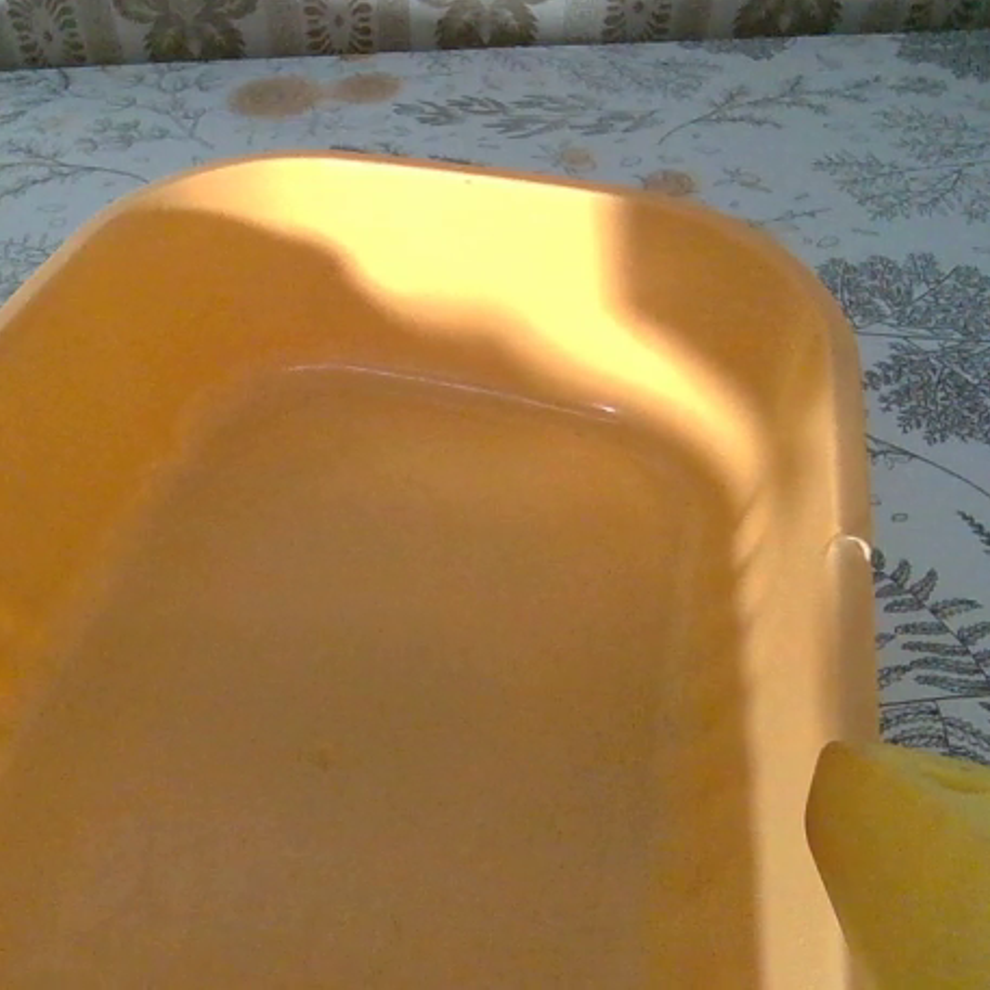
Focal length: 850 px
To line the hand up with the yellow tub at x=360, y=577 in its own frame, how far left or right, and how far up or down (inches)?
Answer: 0.2 to the left, 1.4 down
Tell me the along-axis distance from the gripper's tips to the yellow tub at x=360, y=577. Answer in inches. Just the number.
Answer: 4.0
